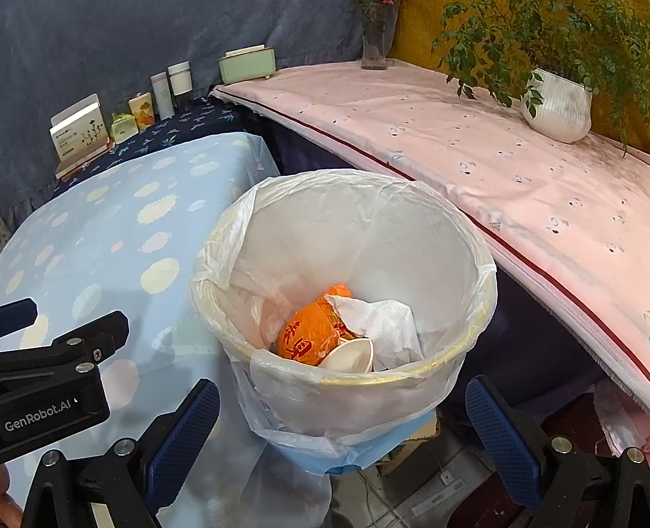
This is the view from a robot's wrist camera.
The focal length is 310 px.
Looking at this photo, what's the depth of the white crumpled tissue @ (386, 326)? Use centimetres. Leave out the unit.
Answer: 37.2
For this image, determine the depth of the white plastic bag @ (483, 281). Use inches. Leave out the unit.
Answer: 8.5
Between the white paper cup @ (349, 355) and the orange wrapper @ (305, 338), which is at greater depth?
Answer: orange wrapper
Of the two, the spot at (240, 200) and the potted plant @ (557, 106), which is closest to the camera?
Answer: spot at (240, 200)
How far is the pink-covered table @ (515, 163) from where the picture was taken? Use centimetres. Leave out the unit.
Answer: 34.2
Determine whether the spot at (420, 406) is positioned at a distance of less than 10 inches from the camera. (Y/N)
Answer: Y
